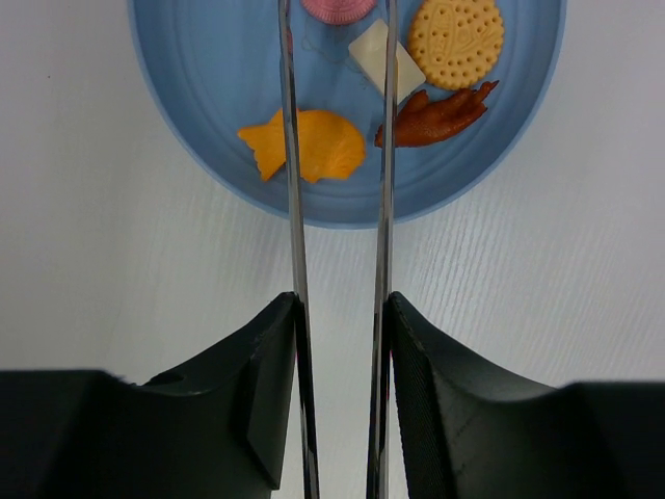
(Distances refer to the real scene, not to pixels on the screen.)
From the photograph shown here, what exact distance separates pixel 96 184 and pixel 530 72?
0.769 ft

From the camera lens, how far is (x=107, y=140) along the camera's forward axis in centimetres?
21.3

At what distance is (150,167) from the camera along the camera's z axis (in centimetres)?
21.7

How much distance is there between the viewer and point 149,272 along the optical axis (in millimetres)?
230

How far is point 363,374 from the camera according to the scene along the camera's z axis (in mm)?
251

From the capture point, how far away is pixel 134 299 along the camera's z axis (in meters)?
0.233

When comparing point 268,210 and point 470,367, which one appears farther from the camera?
point 268,210

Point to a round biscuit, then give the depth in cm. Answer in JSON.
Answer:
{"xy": [455, 42], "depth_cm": 19.9}

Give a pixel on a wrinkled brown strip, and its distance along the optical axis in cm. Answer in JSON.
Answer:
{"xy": [442, 116], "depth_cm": 20.4}

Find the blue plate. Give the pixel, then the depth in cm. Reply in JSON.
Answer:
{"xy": [197, 94], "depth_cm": 20.2}

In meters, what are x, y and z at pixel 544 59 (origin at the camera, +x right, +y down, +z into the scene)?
(0.102, -0.093, 0.197)

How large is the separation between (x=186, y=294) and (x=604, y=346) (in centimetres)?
26.0

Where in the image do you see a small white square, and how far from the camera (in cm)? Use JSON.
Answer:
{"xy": [366, 47], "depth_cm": 19.4}

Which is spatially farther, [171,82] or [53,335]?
[53,335]

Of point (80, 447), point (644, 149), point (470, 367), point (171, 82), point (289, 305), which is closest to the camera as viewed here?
point (80, 447)

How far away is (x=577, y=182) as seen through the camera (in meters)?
0.231

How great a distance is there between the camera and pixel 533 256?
239mm

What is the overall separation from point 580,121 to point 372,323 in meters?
0.164

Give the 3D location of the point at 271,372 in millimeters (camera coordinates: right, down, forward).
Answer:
(-13, 24, 79)

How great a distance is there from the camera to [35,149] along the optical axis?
0.696 feet

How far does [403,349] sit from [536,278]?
0.183m
